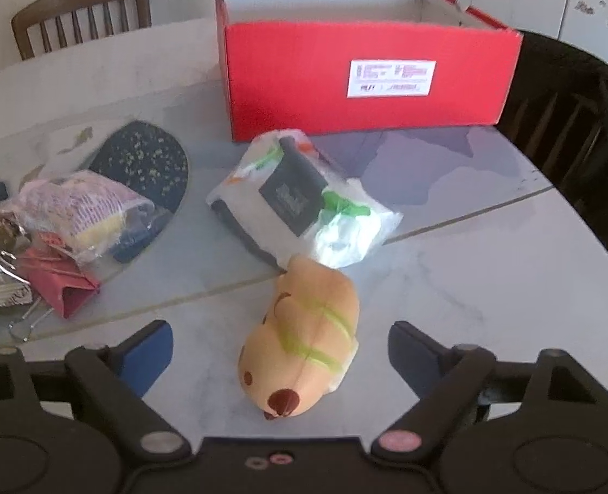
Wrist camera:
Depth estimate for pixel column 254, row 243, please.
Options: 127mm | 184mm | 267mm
267mm
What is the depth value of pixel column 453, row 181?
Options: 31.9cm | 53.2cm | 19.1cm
31.9cm
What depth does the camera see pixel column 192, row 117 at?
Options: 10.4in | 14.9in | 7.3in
14.9in
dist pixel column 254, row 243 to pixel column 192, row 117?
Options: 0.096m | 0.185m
0.185m
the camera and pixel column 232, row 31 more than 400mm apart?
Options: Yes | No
No
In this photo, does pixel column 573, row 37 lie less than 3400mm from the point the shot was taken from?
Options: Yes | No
Yes
